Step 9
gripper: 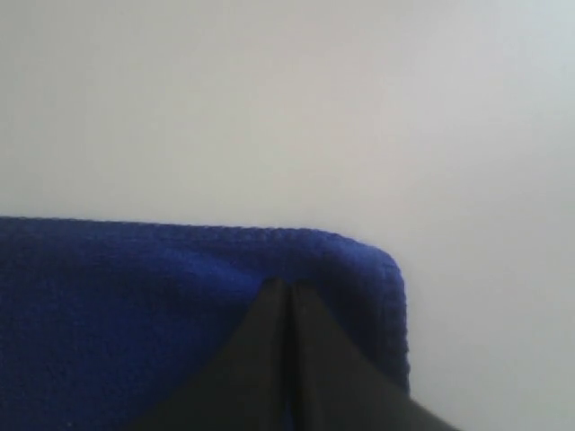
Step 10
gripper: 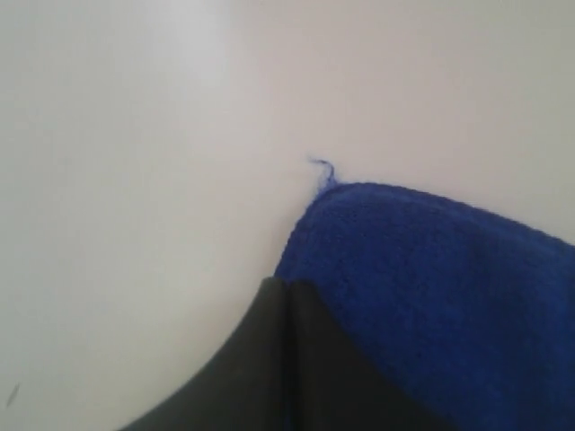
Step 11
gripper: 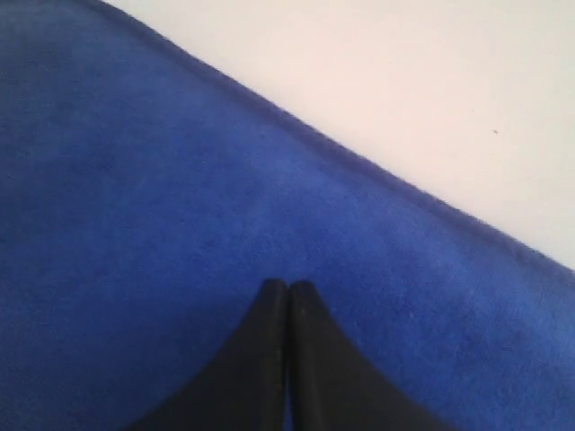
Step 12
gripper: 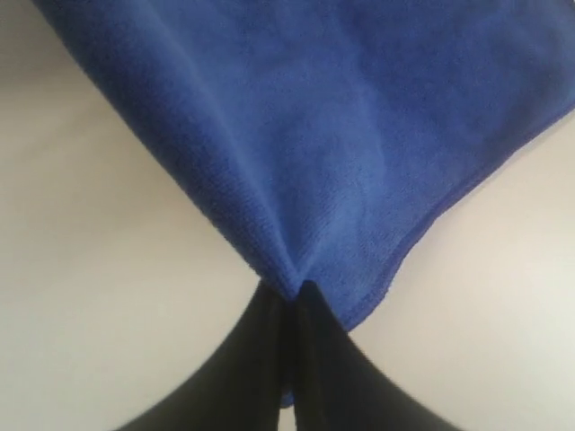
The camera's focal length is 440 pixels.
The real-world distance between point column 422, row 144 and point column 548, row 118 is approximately eighty-three millimetres.
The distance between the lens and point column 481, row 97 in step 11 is one hundred sixty-two millimetres.
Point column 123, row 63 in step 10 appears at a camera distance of one hundred eighty-eight millimetres.
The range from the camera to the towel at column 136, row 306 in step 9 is one hundred twenty-eight millimetres.
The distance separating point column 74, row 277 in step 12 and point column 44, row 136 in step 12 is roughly seventy-six millimetres.
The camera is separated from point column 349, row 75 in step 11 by one hundred sixty-five millimetres.
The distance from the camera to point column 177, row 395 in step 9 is sixty-seven millimetres.
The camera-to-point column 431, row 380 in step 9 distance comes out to one hundred twenty-three millimetres.
